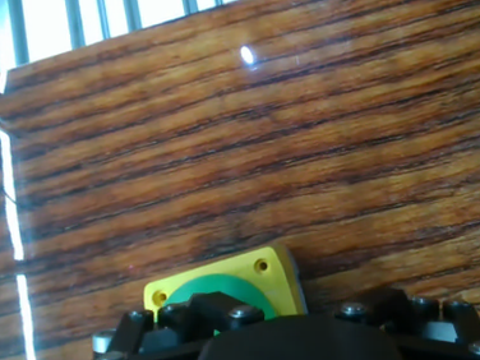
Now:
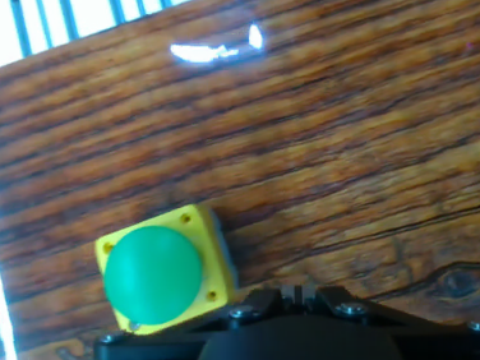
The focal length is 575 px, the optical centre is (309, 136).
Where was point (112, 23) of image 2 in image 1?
[182, 14]
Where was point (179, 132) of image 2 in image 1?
[253, 149]
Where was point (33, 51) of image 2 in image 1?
[86, 43]
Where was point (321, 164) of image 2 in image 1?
[431, 200]
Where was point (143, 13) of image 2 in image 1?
[219, 3]
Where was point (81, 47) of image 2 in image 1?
[142, 40]
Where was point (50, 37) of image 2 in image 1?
[108, 30]
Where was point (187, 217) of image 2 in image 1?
[263, 264]
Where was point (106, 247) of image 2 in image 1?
[157, 295]
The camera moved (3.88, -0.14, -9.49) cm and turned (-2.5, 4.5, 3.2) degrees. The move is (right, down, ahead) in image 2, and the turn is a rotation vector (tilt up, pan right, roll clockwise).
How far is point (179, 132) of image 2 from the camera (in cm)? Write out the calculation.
In image 1: (253, 149)
Lens distortion: small
Without the rotation = (253, 149) rotated by (2.5, -4.5, -3.2) degrees = (207, 128)
Disparity in x = 207 − 179 = 28 px
Pixels from centre = 207 − 309 = -102 px
Depth = (focal length × move right − pixels from centre × move ahead) / disparity = (575 × 3.88 − (-102) × (-9.49)) / 28 = (2231 − 967.98) / 28 = 1263.02 / 28 = 45.1 cm
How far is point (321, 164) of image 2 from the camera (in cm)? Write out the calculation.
In image 1: (431, 200)
Lens distortion: small
Without the rotation = (431, 200) rotated by (2.5, -4.5, -3.2) degrees = (387, 168)
Disparity in x = 387 − 321 = 66 px
Pixels from centre = 387 − 309 = 78 px
Depth = (focal length × move right − pixels from centre × move ahead) / disparity = (575 × 3.88 − 78 × (-9.49)) / 66 = (2231 − (-740.22)) / 66 = 2971.22 / 66 = 45.0 cm
